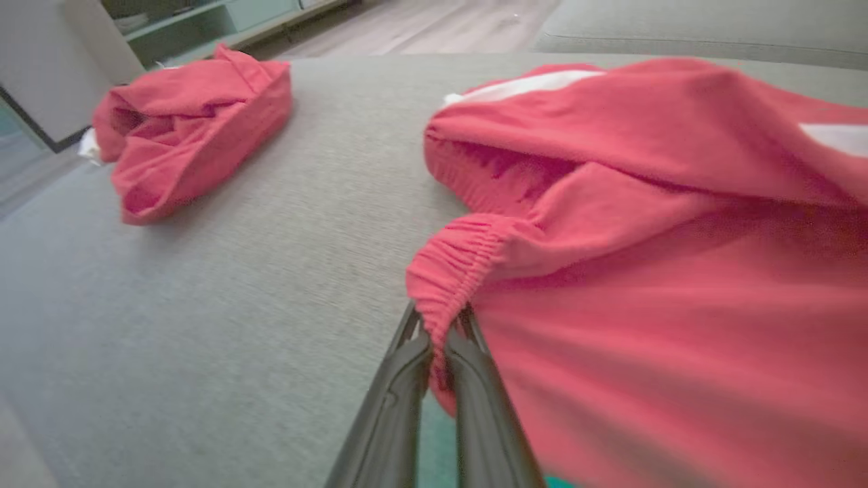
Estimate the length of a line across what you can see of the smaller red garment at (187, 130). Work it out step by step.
Actual size ≈ 14.0 cm
Edge pixels: (117, 162), (289, 85)
Size in the image = √((289 − 117)² + (162 − 85)²) = 188 px
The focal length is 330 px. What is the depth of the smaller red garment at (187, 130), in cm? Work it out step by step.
Distance from the camera = focal length × actual size ÷ size in the image = 330 × 14.0 ÷ 188 = 24.6 cm
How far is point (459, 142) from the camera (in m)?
0.152
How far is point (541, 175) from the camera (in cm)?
14.0
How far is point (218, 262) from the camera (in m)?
0.182
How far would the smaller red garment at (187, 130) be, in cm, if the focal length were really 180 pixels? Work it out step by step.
Distance from the camera = focal length × actual size ÷ size in the image = 180 × 14.0 ÷ 188 = 13.4 cm
